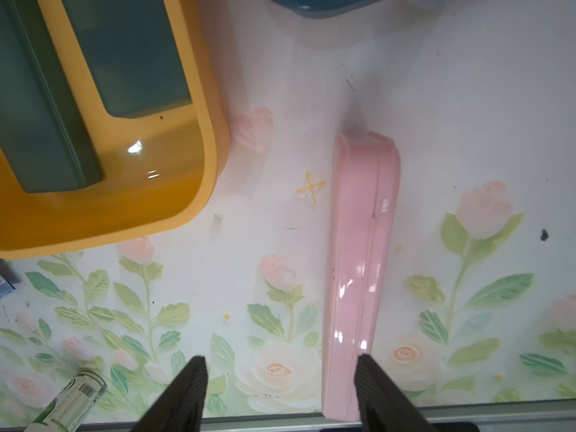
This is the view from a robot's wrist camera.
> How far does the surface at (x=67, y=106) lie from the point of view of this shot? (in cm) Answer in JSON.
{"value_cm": 20}
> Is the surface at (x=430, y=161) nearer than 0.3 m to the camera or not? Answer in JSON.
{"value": true}
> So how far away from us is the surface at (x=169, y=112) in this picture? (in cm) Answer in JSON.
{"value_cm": 20}
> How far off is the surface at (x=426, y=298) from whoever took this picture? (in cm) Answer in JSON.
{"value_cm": 24}
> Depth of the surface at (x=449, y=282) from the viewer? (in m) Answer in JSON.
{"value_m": 0.23}
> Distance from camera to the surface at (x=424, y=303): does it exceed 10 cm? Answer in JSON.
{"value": true}
